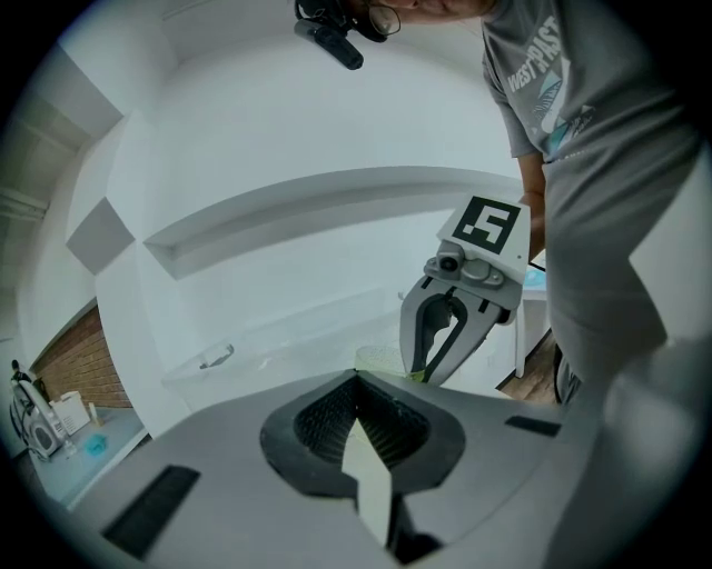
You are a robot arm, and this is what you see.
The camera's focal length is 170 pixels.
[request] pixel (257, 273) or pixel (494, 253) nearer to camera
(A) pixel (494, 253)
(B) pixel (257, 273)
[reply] A
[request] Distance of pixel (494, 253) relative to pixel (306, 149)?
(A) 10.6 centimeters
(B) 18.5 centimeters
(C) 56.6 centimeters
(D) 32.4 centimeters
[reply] C
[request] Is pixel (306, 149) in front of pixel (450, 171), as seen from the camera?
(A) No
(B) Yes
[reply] B
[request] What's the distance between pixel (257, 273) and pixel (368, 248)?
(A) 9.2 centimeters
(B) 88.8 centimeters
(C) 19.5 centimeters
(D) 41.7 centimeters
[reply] D
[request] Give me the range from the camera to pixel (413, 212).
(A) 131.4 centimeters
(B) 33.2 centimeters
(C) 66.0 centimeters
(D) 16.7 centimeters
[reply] C
